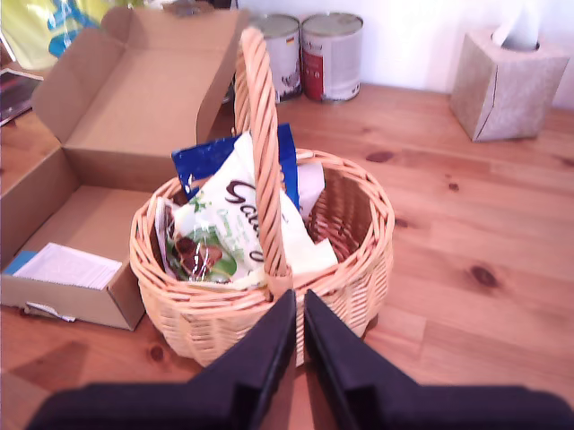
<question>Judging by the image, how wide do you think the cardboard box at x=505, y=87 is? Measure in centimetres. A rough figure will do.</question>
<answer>13</answer>
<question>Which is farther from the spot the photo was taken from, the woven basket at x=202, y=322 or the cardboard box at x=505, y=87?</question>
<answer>cardboard box</answer>
